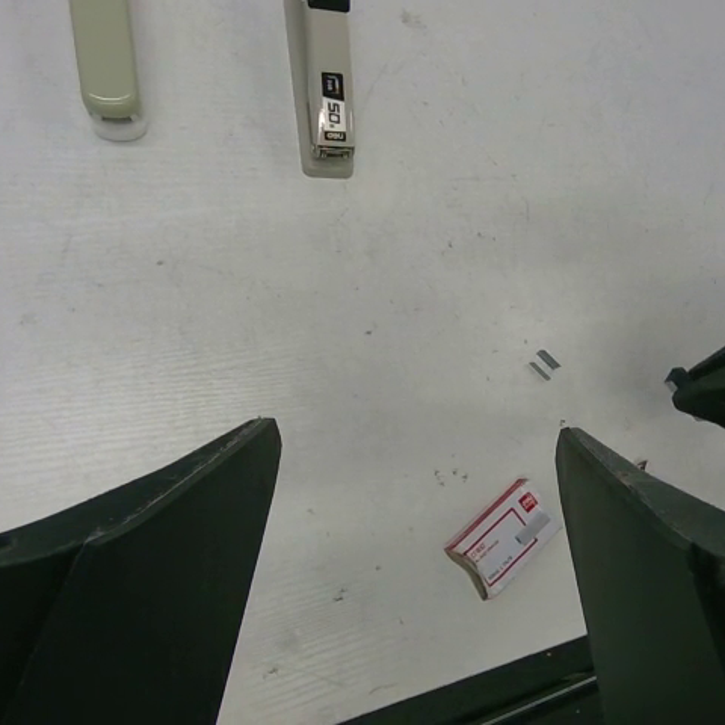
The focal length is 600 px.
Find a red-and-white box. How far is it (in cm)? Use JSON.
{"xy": [506, 535], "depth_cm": 36.0}
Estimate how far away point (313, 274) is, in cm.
36.3
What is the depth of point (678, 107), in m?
0.50
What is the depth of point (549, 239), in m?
0.43
